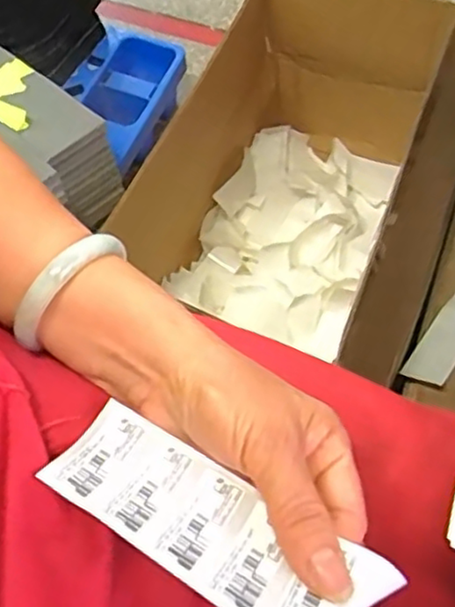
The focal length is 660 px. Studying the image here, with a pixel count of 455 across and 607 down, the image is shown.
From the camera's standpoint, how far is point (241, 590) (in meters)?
0.263

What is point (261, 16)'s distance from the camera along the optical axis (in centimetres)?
96.7

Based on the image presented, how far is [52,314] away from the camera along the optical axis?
12.55 inches

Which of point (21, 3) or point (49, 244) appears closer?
point (49, 244)

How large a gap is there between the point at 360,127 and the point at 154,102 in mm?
367

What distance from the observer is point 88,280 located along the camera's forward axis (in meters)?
0.314

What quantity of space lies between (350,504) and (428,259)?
2.977 feet

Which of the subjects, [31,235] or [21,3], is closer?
[31,235]

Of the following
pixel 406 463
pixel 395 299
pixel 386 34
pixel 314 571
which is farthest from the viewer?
pixel 395 299

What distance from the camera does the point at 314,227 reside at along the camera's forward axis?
109.8 cm

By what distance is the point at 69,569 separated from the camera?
278 millimetres

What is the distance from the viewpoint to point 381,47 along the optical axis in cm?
94.9

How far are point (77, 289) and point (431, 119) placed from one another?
868 mm

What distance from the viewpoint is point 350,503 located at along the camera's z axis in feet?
0.960

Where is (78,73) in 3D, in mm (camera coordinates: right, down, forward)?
(-271, -417, 1139)

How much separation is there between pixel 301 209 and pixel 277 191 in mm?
51

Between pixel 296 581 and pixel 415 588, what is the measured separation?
0.120 metres

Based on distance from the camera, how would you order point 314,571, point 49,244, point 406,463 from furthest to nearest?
point 406,463 > point 49,244 > point 314,571

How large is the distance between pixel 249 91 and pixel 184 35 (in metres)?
0.367

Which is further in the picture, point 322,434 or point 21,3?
point 21,3

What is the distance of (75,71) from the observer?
113.8 cm

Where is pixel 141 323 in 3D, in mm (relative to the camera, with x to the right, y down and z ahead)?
(-40, 8, 309)

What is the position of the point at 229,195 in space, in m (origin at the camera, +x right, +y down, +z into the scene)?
(0.003, -0.184, 1.099)
